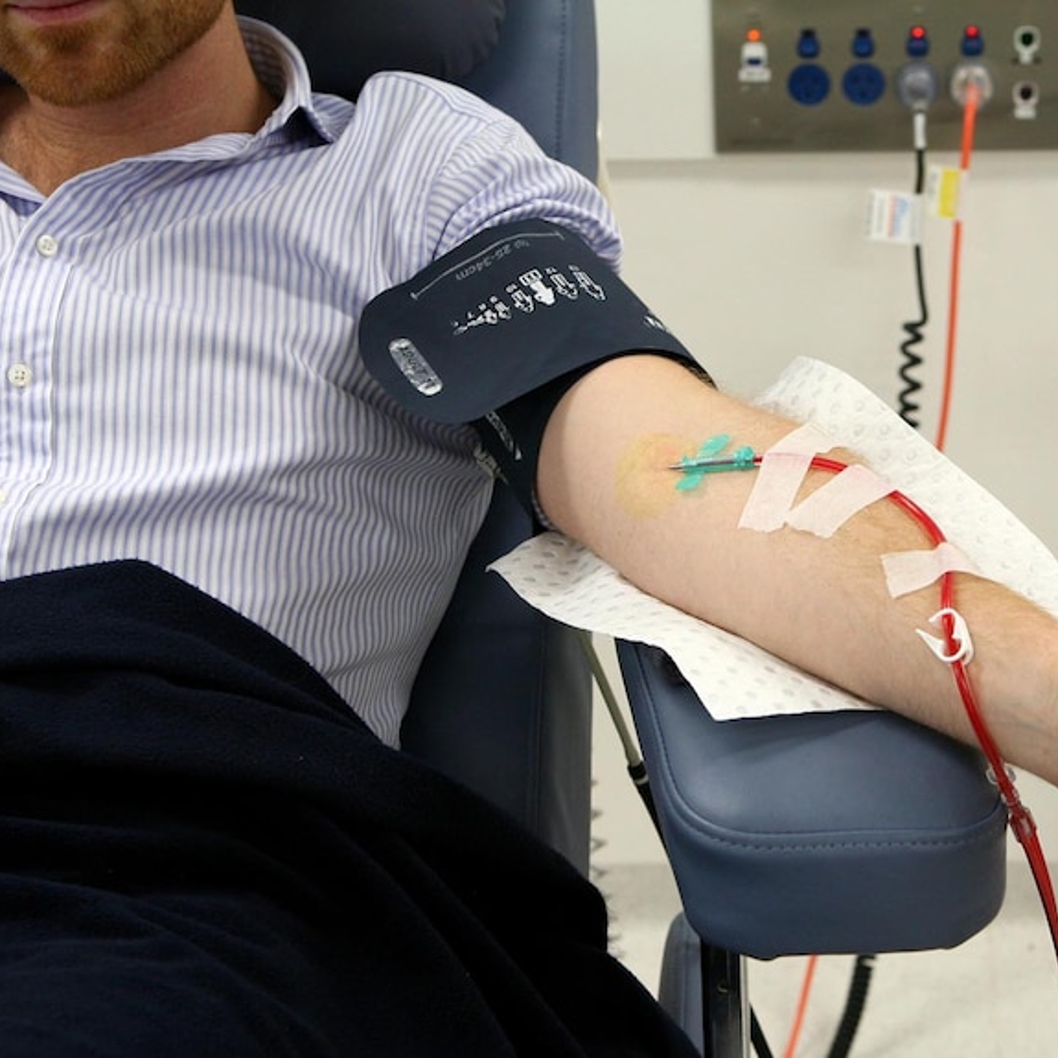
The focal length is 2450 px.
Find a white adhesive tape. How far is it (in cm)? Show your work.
Pixel: (782, 477)
Edges: (751, 529), (814, 427)
Size in the image = sqrt((814 - 751)^2 + (529 - 427)^2) = 120 px
Real size ≈ 6.1 cm
Depth = focal length * real size / size in the image = 2450 * 6.1 / 120 = 124.5 cm
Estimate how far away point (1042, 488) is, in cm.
198.2
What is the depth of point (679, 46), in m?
1.847
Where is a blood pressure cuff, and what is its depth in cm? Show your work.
Pixel: (505, 335)
Edges: (372, 372), (641, 302)
Size in the image = sqrt((641 - 372)^2 + (372 - 302)^2) = 278 px
Real size ≈ 15.5 cm
Depth = focal length * real size / size in the image = 2450 * 15.5 / 278 = 136.6 cm
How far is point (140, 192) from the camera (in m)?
1.462
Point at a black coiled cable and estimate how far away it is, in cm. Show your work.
Pixel: (919, 324)
Edges: (908, 424), (922, 148)
Size in the image = sqrt((922 - 908)^2 + (424 - 148)^2) = 276 px
Real size ≈ 21.6 cm
Depth = focal length * real size / size in the image = 2450 * 21.6 / 276 = 191.7 cm
